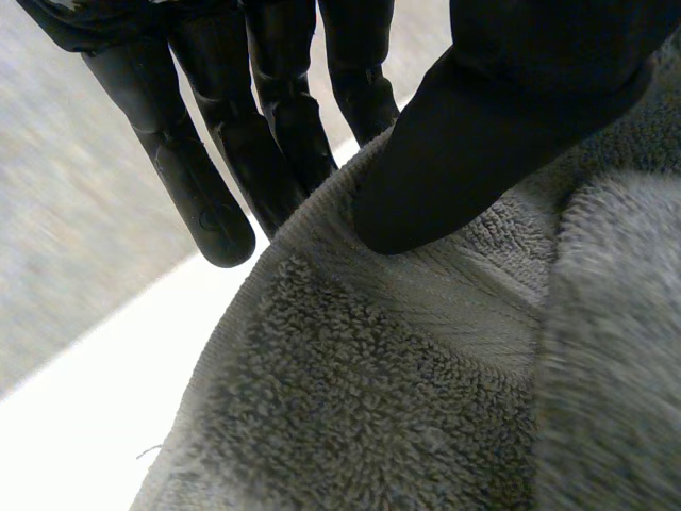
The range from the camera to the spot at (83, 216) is 19.4in.
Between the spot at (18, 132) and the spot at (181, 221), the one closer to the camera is the spot at (18, 132).
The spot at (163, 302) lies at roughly 19.0in from the camera.
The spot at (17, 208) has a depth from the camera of 18.0in.
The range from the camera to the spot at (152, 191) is 21.0in.
